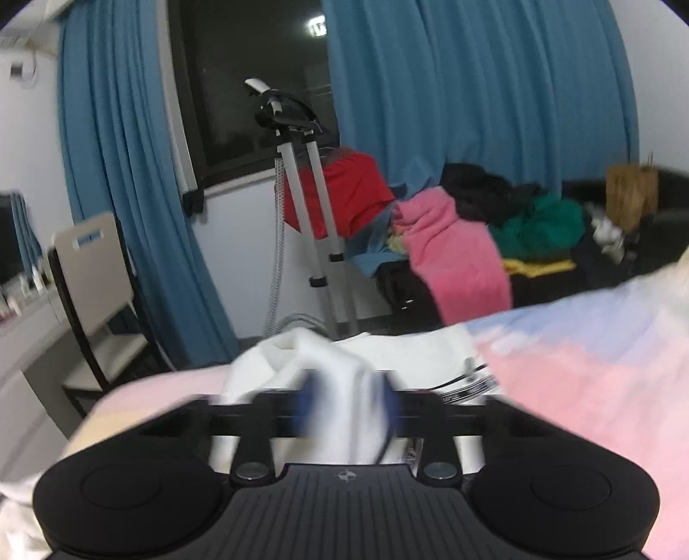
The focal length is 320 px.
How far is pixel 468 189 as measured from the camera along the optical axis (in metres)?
1.103

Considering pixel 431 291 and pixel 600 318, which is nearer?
pixel 600 318

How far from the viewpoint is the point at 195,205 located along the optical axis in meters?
1.408

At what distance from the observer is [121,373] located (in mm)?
1009

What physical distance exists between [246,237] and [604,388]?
153.6 centimetres

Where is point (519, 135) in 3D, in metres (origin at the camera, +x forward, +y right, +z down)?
(1.129, 0.745, -0.715)

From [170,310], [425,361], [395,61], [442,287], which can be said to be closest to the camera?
[425,361]

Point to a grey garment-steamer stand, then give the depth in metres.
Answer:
[299,197], 0.841 metres

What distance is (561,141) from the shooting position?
1106 millimetres

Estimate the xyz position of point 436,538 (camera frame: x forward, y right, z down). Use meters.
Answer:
(0.043, 0.015, 0.042)

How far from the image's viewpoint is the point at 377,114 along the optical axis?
116.4 cm

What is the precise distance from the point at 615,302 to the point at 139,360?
151.8 cm

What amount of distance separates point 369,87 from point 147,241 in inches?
50.25

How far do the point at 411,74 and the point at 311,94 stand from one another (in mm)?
483

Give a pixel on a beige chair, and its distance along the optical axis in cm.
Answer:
(93, 276), 87.1 cm

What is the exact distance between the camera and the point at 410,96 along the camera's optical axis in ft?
3.637

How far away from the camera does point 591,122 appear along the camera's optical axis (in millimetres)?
1028

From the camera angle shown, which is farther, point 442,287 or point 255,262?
point 255,262

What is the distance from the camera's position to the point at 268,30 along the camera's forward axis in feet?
3.711
